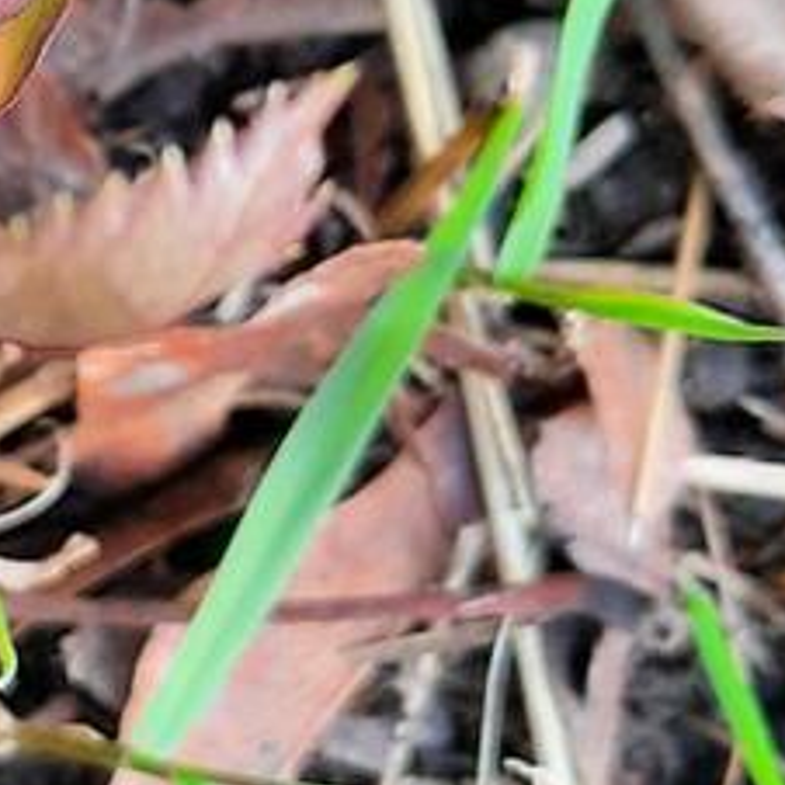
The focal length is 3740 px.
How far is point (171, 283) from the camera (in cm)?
19.4
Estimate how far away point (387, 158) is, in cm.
25.4
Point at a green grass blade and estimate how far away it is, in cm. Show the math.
Location: (317, 456)
Edges: (151, 748), (519, 116)
Size in the image = √((519 − 151)² + (748 − 116)²) = 731 px
Actual size ≈ 4.2 cm
Distance = focal length × actual size / size in the image = 3740 × 4.2 / 731 = 21.5 cm
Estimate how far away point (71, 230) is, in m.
0.191
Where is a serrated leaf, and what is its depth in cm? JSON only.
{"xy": [29, 258], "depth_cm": 19.2}
